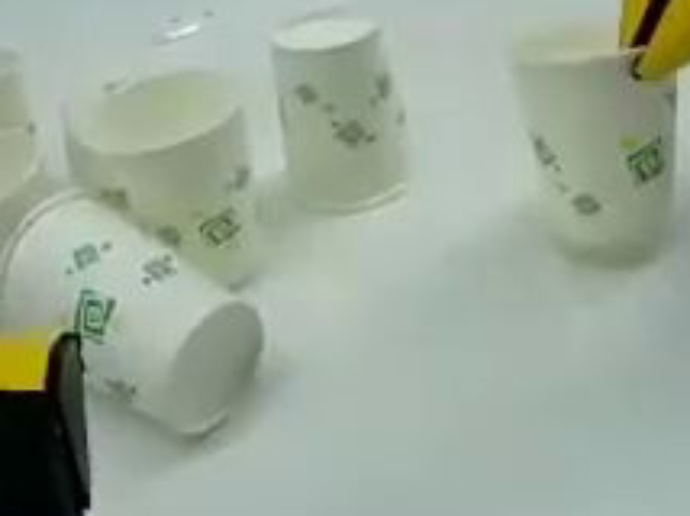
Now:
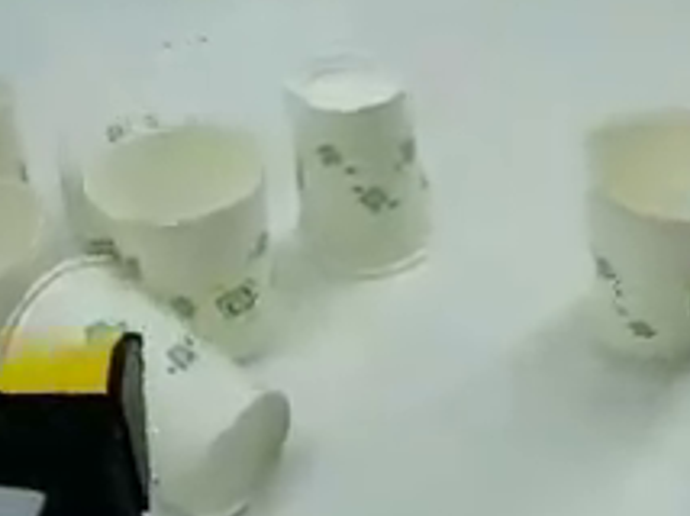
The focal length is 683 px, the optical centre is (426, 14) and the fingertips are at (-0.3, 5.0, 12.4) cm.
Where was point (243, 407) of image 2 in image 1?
[212, 313]
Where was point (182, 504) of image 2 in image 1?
[161, 417]
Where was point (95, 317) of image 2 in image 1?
[79, 244]
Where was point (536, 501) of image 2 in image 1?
[498, 401]
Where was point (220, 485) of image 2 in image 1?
[199, 398]
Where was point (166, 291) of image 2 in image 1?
[152, 221]
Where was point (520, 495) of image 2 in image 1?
[483, 396]
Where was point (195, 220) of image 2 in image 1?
[173, 147]
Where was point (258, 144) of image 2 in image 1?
[239, 86]
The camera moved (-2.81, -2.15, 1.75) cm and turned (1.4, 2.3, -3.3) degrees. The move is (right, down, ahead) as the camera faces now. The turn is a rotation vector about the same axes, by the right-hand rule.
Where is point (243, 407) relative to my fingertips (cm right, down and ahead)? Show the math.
In image 1: (212, 313)
Lens distortion: too large to triangulate
Estimated depth: about 17.6 cm
Right of the camera: about -5.5 cm
Down from the camera: about 11.9 cm
From the fingertips = (right, down, depth) - fingertips = (-5.5, 11.9, 17.6) - (-0.3, 5.0, 12.4) = (-5.2, 6.9, 5.2) cm
If I closed now, would that point be between the fingertips? no
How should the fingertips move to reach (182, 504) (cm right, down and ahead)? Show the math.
In image 1: (161, 417)
Lens distortion: large, but it mostly cancels out here
With the camera's turn undone = (161, 417) rotated by (-1.4, -2.3, 3.3) degrees = (101, 430)
Parallax in x = 101 - 182 = -81 px
Pixels from centre = 101 - 426 = -325 px
Depth = (focal length * move right - pixels from centre * move ahead) / parallax = (683 * (-2.81) - (-325) * 1.75) / (-81) = (-1919.23 - (-568.75)) / (-81) = -1350.48 / (-81) = 16.7 cm
Right of the camera: about -7.8 cm
Down from the camera: about 15.7 cm
From the fingertips = (right, down, depth) - fingertips = (-7.8, 15.7, 16.7) - (-0.3, 5.0, 12.4) = (-7.5, 10.7, 4.3) cm
If I closed now, would that point be between the fingertips? no
